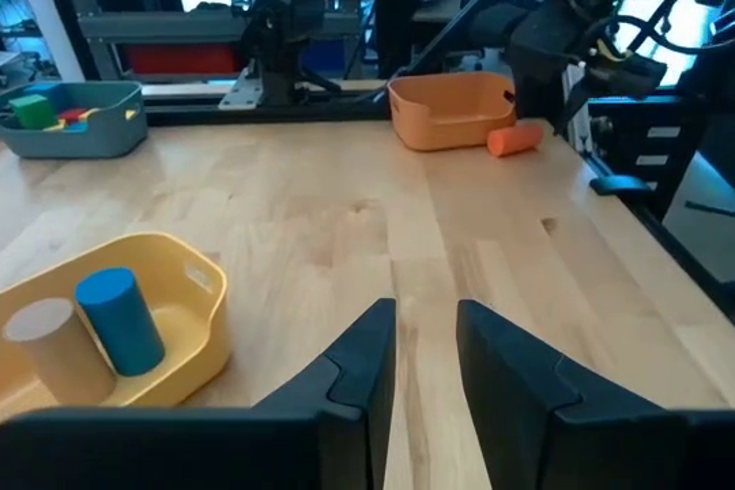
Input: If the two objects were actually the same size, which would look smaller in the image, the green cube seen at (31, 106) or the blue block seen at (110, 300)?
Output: the green cube
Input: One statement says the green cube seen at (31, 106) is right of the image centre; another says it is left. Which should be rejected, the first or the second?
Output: the first
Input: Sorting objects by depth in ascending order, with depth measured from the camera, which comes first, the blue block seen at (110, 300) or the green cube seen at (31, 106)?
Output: the blue block
